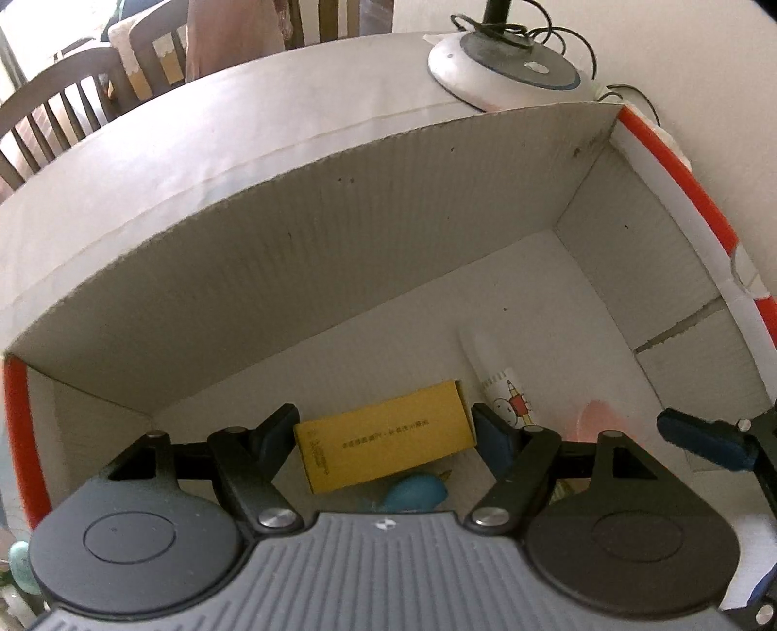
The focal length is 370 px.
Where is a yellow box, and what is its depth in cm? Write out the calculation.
Location: (389, 437)
Endpoints: (376, 404), (395, 472)
Apparent span = √((395 - 376)² + (472 - 404)²) = 71 px
Actual span ≈ 2.8 cm
Distance = focal length · actual span / apparent span = 370 · 2.8 / 71 = 14.6 cm
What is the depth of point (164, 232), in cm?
8.3
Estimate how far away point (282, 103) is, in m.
0.260
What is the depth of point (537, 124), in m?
0.118
